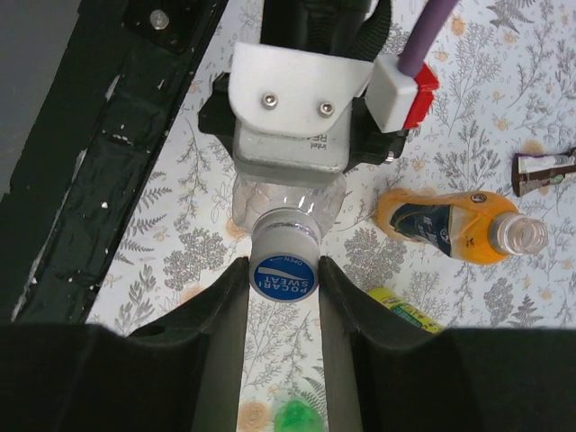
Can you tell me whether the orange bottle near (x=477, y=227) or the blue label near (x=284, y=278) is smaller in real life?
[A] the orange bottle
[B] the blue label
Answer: [B]
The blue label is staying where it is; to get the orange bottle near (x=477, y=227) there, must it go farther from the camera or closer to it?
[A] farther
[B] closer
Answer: [B]
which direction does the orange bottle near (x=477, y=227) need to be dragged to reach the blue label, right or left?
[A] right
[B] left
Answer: [B]
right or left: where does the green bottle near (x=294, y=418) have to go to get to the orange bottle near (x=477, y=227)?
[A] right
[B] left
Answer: [A]
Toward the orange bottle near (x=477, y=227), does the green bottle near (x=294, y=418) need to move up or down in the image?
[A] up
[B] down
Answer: [A]
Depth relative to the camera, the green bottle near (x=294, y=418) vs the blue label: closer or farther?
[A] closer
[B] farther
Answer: [B]
